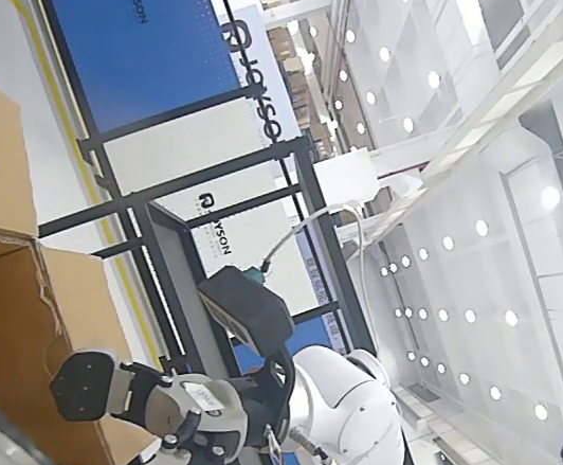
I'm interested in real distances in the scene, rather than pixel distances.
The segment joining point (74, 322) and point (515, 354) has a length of 20.2 ft.
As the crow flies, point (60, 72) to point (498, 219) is 14.4 ft.
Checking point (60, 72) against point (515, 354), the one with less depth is point (60, 72).
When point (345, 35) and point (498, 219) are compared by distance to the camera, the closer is point (498, 219).
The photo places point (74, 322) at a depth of 1.7 ft.
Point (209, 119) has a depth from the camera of 11.4 ft.
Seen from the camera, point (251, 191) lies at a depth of 11.1 ft.
